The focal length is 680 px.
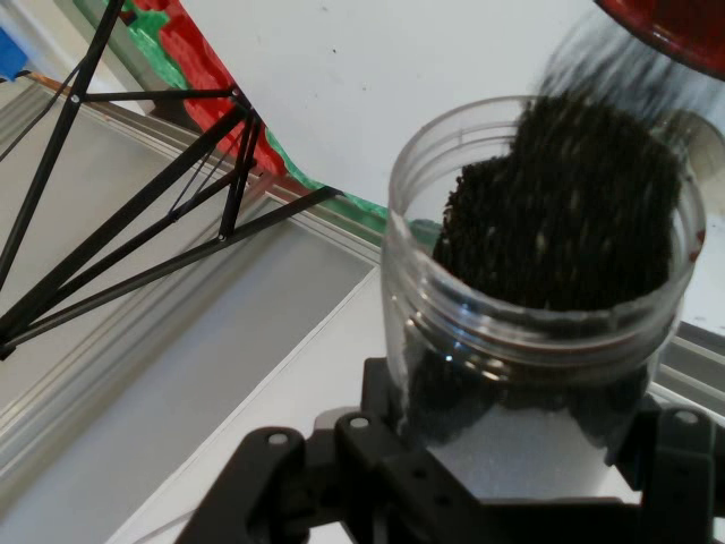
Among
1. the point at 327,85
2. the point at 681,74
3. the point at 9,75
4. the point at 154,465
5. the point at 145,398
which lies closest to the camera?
the point at 681,74

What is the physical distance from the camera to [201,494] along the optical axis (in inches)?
32.53

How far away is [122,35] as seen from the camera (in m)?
1.220

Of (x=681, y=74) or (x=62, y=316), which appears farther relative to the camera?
(x=62, y=316)

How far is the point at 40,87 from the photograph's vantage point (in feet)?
7.564

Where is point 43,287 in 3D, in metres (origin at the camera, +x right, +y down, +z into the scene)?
(-0.376, 0.018, 0.813)

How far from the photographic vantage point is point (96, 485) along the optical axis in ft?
2.976

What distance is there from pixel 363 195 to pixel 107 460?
523 mm

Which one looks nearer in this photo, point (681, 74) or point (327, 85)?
point (681, 74)

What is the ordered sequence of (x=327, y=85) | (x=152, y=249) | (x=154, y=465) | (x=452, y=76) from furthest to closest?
1. (x=152, y=249)
2. (x=154, y=465)
3. (x=327, y=85)
4. (x=452, y=76)

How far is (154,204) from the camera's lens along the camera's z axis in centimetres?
133.0

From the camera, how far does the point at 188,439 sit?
898 mm

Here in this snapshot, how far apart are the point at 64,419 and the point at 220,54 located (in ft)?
1.977

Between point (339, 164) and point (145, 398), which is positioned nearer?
point (339, 164)

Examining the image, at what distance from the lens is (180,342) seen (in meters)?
1.045

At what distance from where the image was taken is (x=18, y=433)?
99.6 centimetres

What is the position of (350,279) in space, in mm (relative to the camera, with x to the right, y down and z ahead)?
(-18, 11, 979)

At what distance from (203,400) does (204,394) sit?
1.0 cm

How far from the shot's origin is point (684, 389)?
556 mm

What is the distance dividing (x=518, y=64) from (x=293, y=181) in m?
0.740

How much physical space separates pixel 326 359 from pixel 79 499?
371mm

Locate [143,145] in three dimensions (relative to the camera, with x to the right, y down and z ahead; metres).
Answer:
(-0.527, -0.303, 1.653)

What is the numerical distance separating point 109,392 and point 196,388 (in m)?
0.163
